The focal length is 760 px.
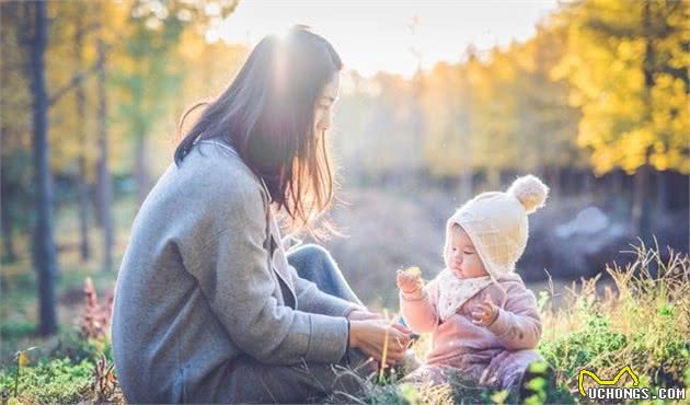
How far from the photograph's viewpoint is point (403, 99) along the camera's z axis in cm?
3253

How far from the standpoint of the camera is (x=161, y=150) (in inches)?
1053

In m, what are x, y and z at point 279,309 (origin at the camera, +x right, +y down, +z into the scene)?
(-0.24, 0.39, 2.79)

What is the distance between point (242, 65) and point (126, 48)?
10.3 metres

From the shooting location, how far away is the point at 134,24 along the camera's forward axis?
12914mm

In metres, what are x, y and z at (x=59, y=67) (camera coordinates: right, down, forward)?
(-5.41, -2.57, 14.36)

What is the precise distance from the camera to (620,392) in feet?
10.0

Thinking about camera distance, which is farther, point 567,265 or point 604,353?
point 567,265

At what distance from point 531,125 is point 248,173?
758 inches

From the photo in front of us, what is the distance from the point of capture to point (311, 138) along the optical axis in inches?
119

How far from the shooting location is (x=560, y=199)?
21.9 meters

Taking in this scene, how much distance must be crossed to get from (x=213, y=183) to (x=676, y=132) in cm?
942

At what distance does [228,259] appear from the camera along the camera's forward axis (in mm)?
2670

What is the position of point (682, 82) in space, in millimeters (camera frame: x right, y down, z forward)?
(4618, -1639, 10344)

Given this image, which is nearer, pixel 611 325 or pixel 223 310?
pixel 223 310

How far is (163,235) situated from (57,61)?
12795 mm

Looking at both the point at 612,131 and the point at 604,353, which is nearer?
the point at 604,353

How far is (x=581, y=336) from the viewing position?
12.4ft

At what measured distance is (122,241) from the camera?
2239 cm

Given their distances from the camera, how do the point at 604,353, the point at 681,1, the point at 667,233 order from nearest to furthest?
the point at 604,353 → the point at 681,1 → the point at 667,233

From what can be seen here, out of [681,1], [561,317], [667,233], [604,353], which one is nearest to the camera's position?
[604,353]

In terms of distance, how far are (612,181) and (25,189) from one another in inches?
680

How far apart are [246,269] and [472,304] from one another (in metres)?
1.17
